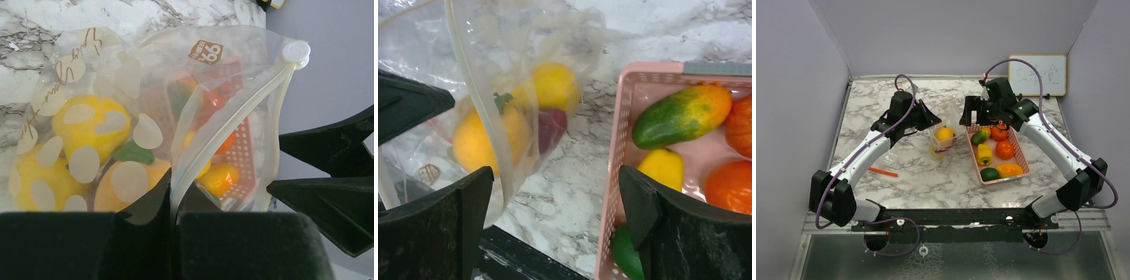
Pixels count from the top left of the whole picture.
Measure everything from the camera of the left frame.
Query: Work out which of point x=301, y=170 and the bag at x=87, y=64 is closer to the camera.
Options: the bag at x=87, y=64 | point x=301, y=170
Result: the bag at x=87, y=64
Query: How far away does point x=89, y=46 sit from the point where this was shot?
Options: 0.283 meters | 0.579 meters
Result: 0.283 meters
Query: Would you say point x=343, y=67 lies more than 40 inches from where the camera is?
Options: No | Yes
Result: No
